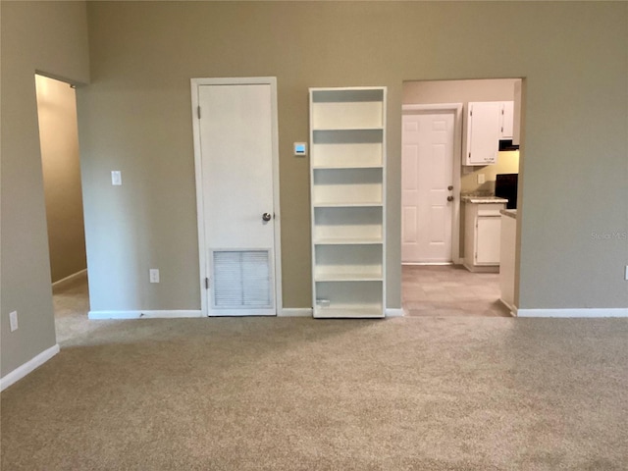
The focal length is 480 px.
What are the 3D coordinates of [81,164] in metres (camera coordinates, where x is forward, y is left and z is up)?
(4.12, 2.01, 0.62)

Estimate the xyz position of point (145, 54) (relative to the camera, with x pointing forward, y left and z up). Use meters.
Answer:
(3.98, 1.41, 1.52)

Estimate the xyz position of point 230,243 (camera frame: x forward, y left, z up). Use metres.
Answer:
(4.17, 0.74, -0.07)

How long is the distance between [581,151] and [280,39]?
2659 mm

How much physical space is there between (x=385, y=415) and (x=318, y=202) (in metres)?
2.07

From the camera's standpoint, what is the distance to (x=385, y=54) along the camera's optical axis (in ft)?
12.9

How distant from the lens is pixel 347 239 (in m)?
4.11

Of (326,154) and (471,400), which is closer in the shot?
(471,400)

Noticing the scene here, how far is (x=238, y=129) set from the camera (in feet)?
13.3

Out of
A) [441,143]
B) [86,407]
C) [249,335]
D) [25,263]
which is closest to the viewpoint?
[86,407]

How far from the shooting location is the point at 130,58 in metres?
3.99

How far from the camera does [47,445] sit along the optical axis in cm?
228

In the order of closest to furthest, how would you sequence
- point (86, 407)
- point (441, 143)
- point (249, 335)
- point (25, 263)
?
point (86, 407), point (25, 263), point (249, 335), point (441, 143)

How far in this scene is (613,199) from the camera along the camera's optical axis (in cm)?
397

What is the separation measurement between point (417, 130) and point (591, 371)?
13.4 ft

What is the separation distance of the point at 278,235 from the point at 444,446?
92.8 inches

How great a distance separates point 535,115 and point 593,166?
65cm

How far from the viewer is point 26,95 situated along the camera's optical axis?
3133mm

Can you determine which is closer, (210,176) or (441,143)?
(210,176)

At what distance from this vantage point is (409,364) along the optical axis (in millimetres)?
3152

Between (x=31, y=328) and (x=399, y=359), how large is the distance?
8.17 ft

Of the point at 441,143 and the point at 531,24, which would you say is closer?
the point at 531,24

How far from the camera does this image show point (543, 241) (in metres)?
4.04
